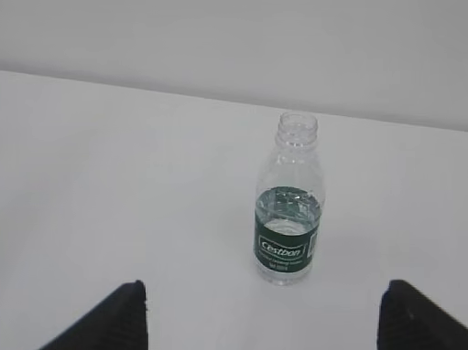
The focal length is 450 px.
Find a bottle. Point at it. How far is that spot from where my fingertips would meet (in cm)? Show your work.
Where the fingertips would meet: pixel (260, 296), depth ≈ 12.1 cm
Bottle: pixel (290, 185), depth ≈ 35.3 cm
Forward = object depth - fingertip depth = 35.3 - 12.1 = 23.2 cm
Right of the fingertips ≈ 2.1 cm
Down from the fingertips ≈ -3.9 cm
Total distance = sqrt(forward^2 + right^2 + down^2) = sqrt(23.2^2 + 2.1^2 + (-3.9)^2) = 23.6 cm
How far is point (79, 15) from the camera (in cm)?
63.1
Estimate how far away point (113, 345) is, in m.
0.095
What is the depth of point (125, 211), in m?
0.495
